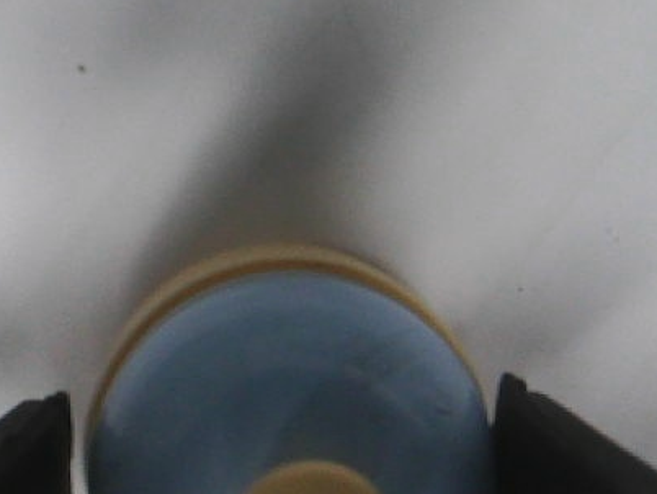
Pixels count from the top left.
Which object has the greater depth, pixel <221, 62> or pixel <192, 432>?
pixel <221, 62>

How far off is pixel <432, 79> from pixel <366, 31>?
1.4 centimetres

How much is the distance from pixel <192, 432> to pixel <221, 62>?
6.5 centimetres

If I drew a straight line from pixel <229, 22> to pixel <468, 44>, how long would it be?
4.0 centimetres

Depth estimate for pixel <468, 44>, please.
13.7 centimetres

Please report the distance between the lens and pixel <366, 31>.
13.4 centimetres

